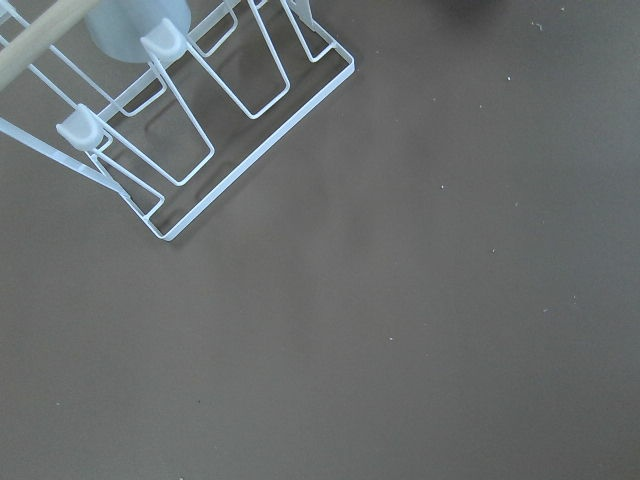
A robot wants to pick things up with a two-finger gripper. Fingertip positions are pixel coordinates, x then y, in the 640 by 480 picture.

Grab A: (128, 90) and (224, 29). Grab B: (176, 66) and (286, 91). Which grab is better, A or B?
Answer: A

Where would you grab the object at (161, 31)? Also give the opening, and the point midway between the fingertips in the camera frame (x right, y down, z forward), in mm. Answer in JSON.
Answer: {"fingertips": [[166, 105], [189, 27]], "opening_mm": 53, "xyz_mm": [-88, -109, 287]}

